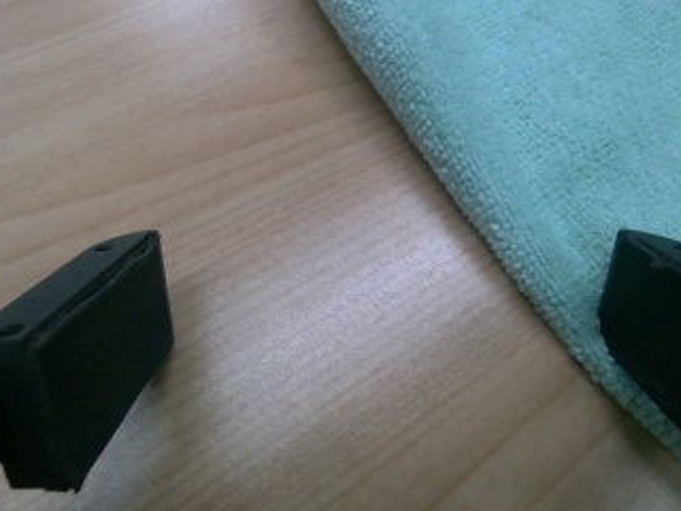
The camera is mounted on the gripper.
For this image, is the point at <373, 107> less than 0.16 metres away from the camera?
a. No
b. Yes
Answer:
b
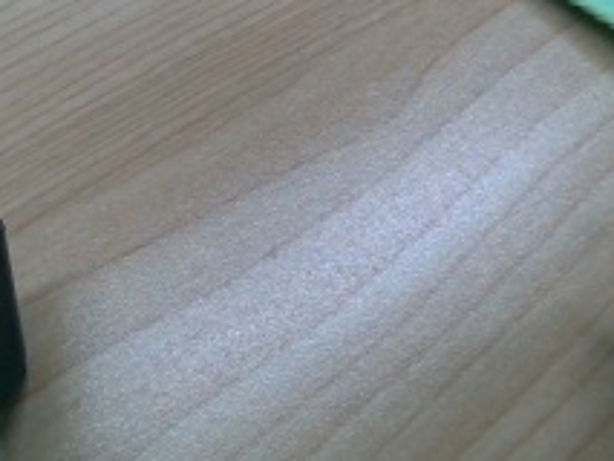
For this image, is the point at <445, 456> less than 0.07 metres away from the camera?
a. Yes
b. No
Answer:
b
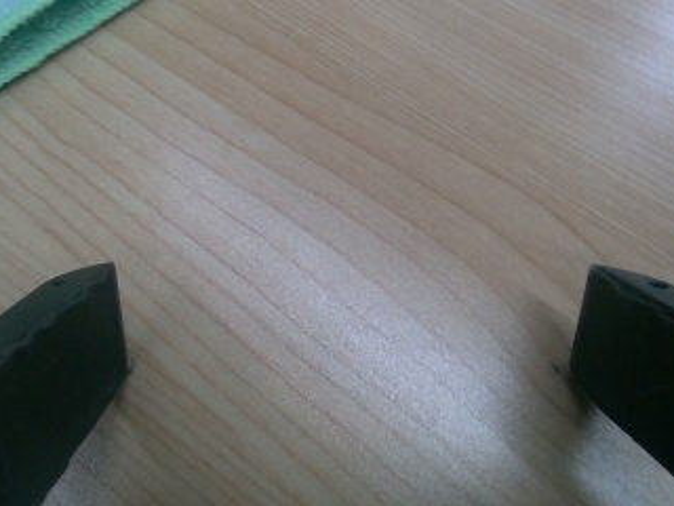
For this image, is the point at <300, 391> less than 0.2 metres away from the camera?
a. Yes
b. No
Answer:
a
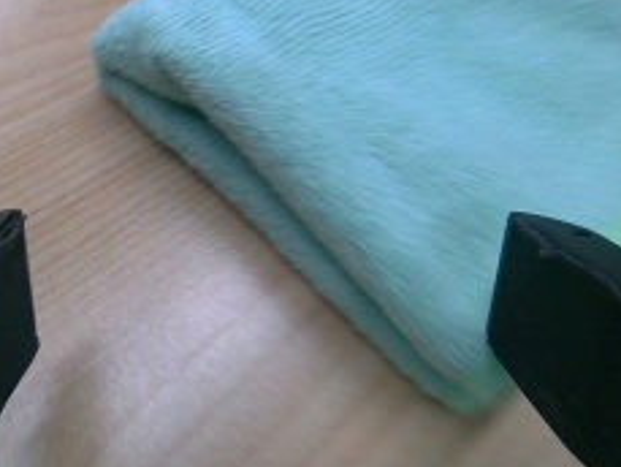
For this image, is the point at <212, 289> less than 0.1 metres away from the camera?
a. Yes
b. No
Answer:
b
